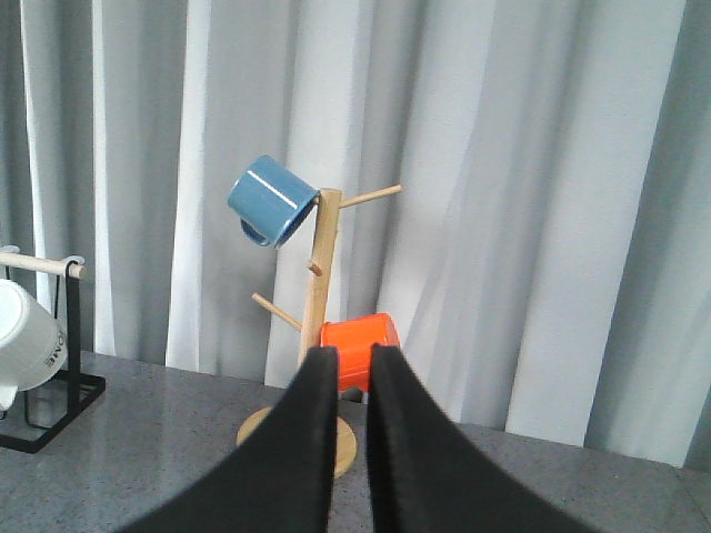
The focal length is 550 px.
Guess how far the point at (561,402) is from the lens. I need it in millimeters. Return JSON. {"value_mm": 666}
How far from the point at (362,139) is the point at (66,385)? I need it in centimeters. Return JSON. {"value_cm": 45.2}
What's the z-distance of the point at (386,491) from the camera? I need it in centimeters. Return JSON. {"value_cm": 7.8}
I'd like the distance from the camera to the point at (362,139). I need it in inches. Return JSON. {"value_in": 24.9}
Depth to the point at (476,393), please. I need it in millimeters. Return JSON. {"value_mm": 700}
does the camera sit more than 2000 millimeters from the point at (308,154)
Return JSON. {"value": false}
